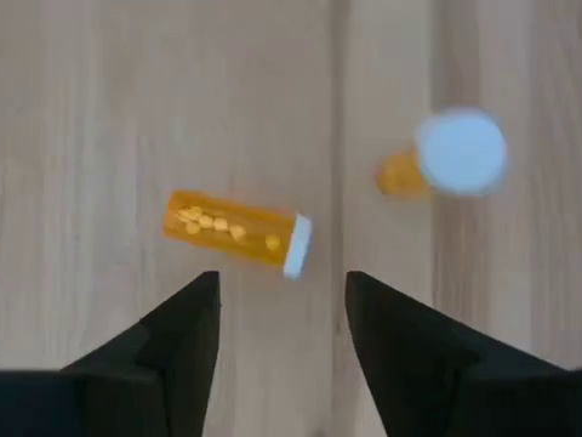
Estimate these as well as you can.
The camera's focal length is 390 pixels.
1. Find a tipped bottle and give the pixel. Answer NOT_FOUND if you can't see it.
(235, 233)
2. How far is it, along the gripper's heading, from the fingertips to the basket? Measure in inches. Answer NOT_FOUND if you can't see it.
NOT_FOUND
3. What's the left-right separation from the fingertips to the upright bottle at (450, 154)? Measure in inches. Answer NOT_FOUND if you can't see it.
2.1 inches right
